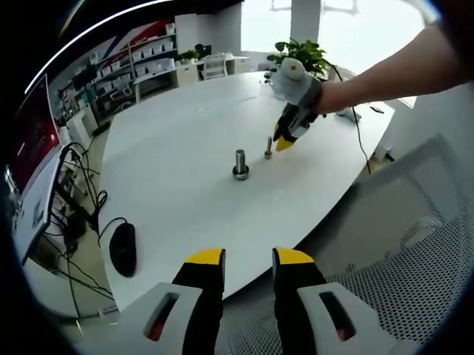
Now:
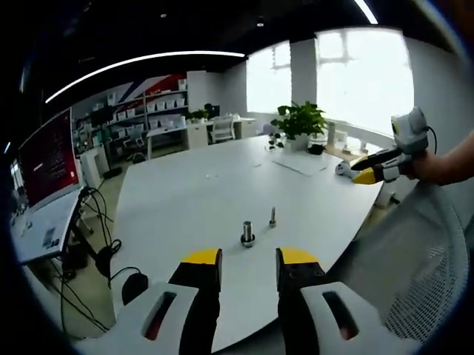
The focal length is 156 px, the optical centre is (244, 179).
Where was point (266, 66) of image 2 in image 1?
[264, 8]
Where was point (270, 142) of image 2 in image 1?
[266, 76]
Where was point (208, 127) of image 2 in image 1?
[199, 66]
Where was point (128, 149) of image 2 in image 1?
[116, 101]
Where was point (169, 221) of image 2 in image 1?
[156, 159]
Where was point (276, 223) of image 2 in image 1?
[272, 155]
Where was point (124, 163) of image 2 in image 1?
[112, 116]
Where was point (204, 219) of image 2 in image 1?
[192, 152]
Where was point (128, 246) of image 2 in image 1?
[115, 196]
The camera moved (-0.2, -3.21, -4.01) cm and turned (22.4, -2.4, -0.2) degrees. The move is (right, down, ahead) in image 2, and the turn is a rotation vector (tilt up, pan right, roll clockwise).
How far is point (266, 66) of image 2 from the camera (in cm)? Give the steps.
Match in image 1: (264, 8)
Lens distortion: too large to triangulate
Depth ~ 346.8 cm
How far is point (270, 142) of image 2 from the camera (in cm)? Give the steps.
Match in image 1: (266, 76)
Lens distortion: too large to triangulate
Depth ~ 100.3 cm
